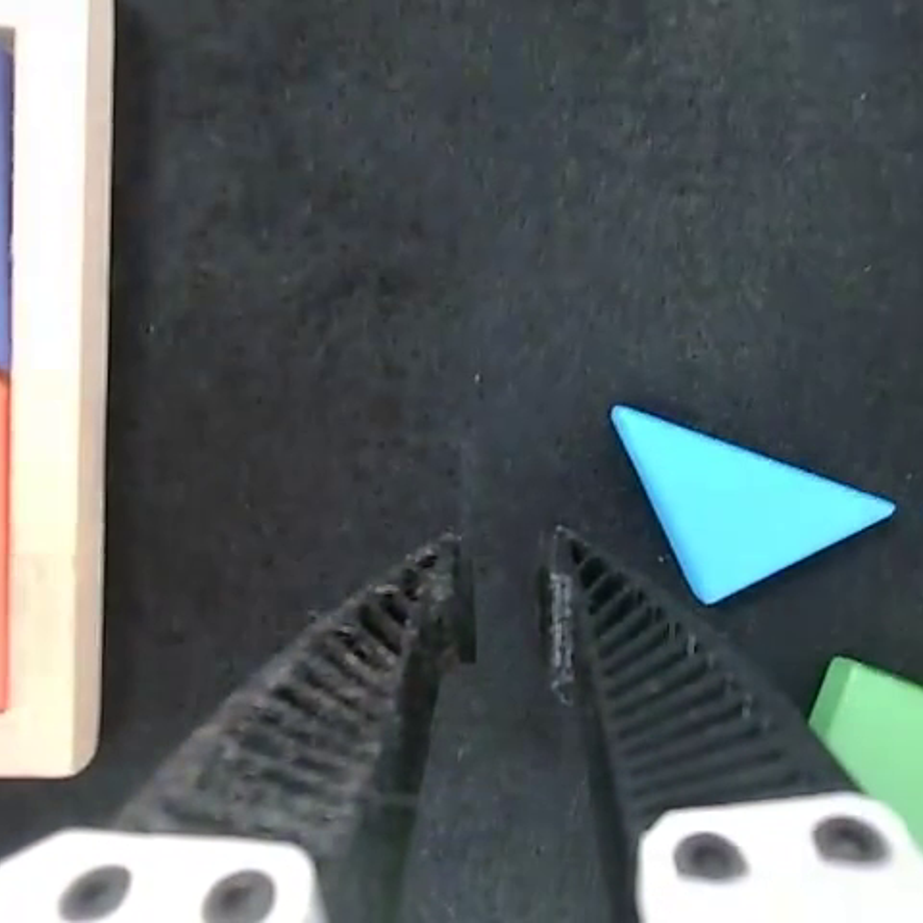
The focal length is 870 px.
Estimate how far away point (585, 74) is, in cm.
14.2
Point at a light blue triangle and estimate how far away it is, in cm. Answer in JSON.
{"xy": [747, 502], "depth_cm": 13.7}
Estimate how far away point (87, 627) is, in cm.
13.6
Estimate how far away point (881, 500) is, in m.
0.147
